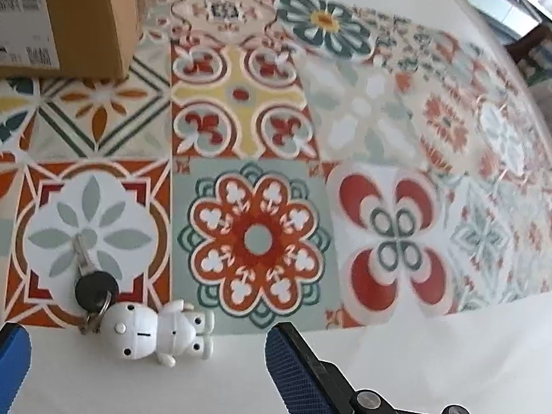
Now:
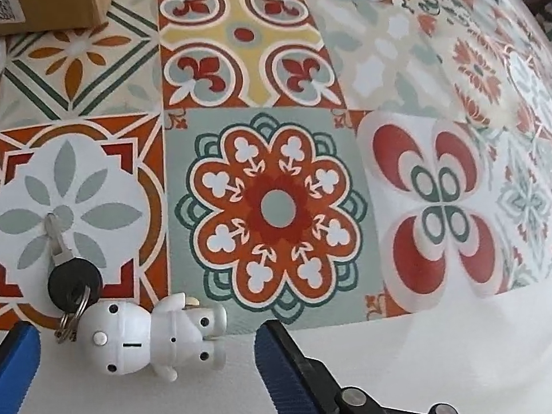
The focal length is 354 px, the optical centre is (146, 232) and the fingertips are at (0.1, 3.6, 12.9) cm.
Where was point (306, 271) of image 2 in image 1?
[277, 289]
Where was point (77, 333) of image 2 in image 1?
[100, 326]
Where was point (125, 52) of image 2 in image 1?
[142, 105]
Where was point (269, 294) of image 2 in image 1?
[248, 304]
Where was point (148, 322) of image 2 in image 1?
[155, 319]
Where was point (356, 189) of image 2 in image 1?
[322, 226]
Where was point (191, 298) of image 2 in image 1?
[188, 304]
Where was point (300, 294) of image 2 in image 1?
[272, 306]
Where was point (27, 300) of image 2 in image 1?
[55, 302]
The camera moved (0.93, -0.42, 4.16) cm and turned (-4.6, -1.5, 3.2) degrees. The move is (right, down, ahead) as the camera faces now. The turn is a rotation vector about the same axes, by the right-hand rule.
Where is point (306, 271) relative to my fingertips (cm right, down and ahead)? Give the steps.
Match in image 1: (277, 289)
Lens distortion: large, but it has little effect on this depth
Without the rotation = (277, 289) rotated by (4.6, 1.5, -3.2) degrees = (289, 253)
Shift in y = 253 - 271 = -18 px
Pixels from centre = 253 - 232 = 21 px
Depth = (focal length * move down - pixels from centre * move ahead) / shift = (354 * (-0.42) - 21 * 4.16) / (-18) = (-148.68 - 87.36) / (-18) = -236.04 / (-18) = 13.1 cm
Right of the camera ~ 6.4 cm
Down from the camera ~ 1.6 cm
Offset = (right, down, depth) - fingertips = (6.4, 1.6, 13.1) - (0.1, 3.6, 12.9) = (6.3, -2.0, 0.2) cm
Between the fingers? no
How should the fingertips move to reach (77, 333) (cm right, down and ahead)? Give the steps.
Match in image 1: (100, 326)
Lens distortion: small
Without the rotation = (100, 326) rotated by (4.6, 1.5, -3.2) degrees = (115, 298)
Shift in x = 115 - 77 = 38 px
Pixels from centre = 115 - 146 = -31 px
Depth = (focal length * move right - pixels from centre * move ahead) / shift = (354 * 0.93 - (-31) * 4.16) / 38 = (329.22 - (-128.96)) / 38 = 458.18 / 38 = 12.1 cm
Right of the camera ~ -2.5 cm
Down from the camera ~ 3.6 cm
Offset = (right, down, depth) - fingertips = (-2.5, 3.6, 12.1) - (0.1, 3.6, 12.9) = (-2.6, 0.0, -0.8) cm
Between the fingers? maybe
